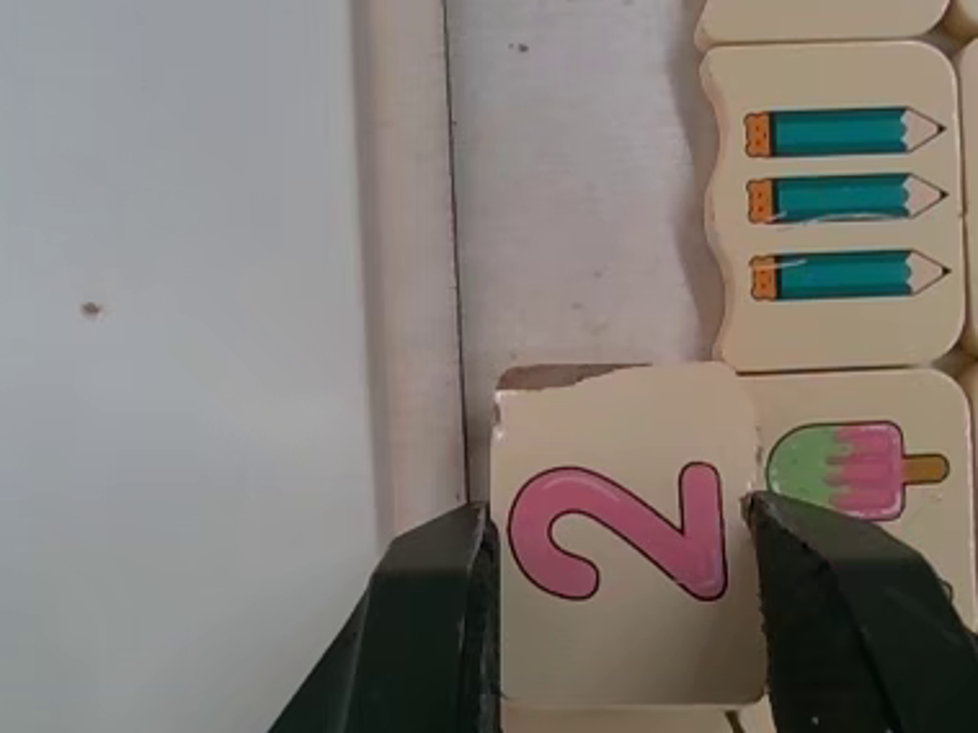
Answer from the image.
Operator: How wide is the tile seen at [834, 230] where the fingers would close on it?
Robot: about 2.7 centimeters
